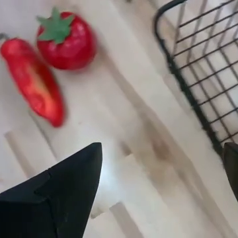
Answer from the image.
| fingertips to the pepper at (34,80) | 21.9 centimetres |
